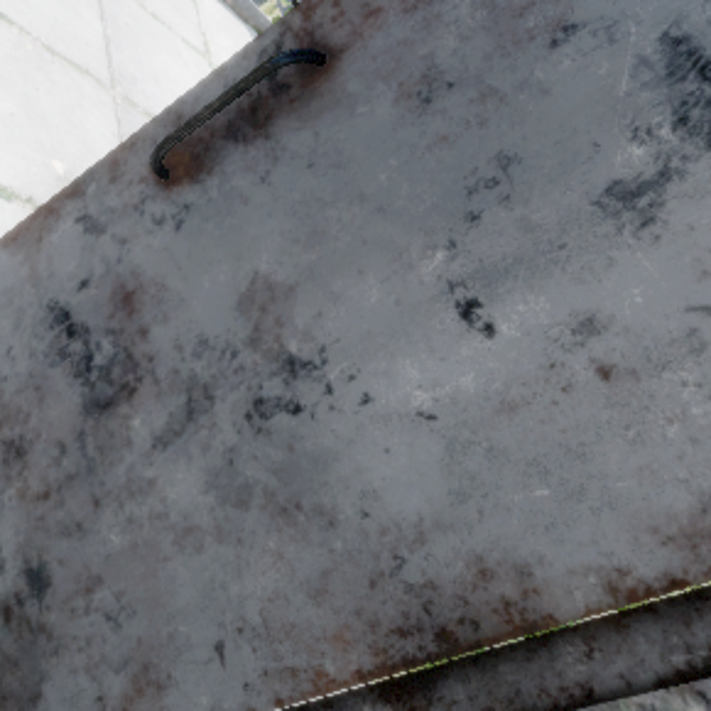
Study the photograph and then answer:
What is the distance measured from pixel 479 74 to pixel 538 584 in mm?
797

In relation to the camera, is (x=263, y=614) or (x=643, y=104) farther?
(x=263, y=614)

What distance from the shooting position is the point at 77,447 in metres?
1.64

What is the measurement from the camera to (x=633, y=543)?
1.16m

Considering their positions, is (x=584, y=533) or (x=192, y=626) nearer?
(x=584, y=533)

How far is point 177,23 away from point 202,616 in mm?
4171

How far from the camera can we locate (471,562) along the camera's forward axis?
1.25 meters

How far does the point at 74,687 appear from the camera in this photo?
62.2 inches

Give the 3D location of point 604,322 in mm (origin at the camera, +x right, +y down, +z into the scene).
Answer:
(346, -55, 1196)

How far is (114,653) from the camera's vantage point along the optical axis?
154 cm

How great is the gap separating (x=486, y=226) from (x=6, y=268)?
1187 millimetres

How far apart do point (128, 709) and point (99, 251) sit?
3.02ft

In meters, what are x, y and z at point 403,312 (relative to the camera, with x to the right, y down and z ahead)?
(0.07, -0.08, 1.34)

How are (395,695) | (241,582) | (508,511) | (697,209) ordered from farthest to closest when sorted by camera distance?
(241,582)
(395,695)
(508,511)
(697,209)

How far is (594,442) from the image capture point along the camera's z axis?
1190 millimetres

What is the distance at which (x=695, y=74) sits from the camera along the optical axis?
45.9 inches

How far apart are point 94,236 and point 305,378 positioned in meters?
0.64

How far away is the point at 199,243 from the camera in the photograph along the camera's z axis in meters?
1.54

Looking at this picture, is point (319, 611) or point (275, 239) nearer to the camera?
point (319, 611)

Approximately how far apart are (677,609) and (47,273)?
138 centimetres

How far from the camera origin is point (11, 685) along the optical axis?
166 cm

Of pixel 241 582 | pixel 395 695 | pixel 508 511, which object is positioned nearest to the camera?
pixel 508 511

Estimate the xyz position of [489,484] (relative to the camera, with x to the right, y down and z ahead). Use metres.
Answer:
(0.19, 0.19, 1.25)
